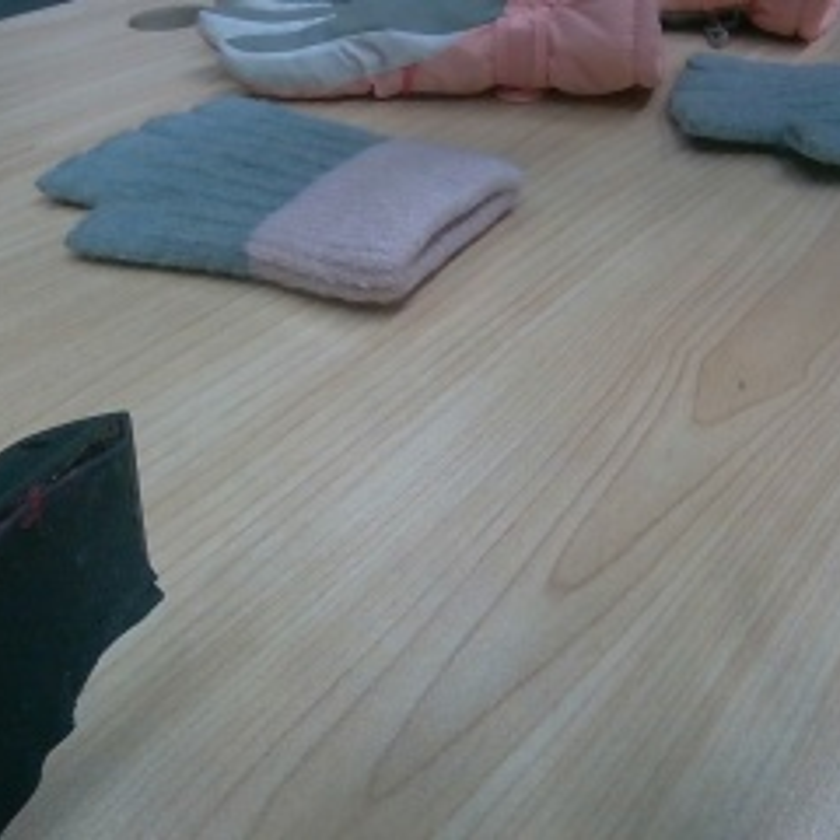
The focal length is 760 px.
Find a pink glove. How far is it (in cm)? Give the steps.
Pixel: (306, 47)
Endpoints: (218, 49), (659, 49)
Apparent size = 659 - 218 = 441 px
Real size ≈ 18.1 cm
Distance from the camera = focal length · real size / apparent size = 760 · 18.1 / 441 = 31.2 cm
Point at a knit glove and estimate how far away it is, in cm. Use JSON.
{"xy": [253, 190], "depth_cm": 24.7}
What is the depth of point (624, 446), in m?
0.17
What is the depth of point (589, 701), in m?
0.13
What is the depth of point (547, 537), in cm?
15.5
